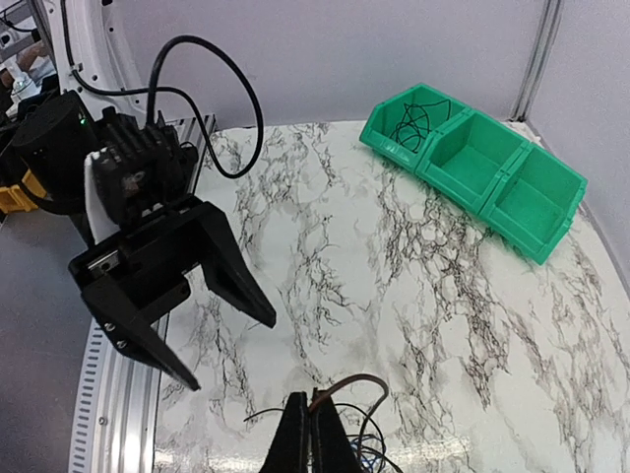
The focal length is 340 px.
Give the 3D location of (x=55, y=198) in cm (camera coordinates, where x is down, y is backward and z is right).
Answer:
(-2.6, -20.2, -18.5)

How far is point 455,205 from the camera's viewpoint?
0.504 meters

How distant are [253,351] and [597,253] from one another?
562 mm

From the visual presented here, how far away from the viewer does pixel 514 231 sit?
16.52 inches

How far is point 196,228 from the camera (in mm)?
213

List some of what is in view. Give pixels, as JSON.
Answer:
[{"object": "strand", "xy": [361, 376]}]

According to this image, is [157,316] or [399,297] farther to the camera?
[399,297]

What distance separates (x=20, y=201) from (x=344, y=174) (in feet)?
2.182

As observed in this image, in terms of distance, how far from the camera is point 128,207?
15.8 cm

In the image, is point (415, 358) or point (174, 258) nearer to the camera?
point (174, 258)

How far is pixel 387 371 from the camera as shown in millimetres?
359

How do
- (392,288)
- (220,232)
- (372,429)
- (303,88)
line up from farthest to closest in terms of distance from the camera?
(303,88), (392,288), (372,429), (220,232)

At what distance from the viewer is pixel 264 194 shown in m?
0.539

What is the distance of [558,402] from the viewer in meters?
0.304

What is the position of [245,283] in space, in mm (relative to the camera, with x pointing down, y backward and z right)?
(29, -197, -36)

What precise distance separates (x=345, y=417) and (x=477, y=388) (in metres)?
0.159

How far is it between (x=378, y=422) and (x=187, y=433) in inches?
8.42

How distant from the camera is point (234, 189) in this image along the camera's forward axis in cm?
55.2
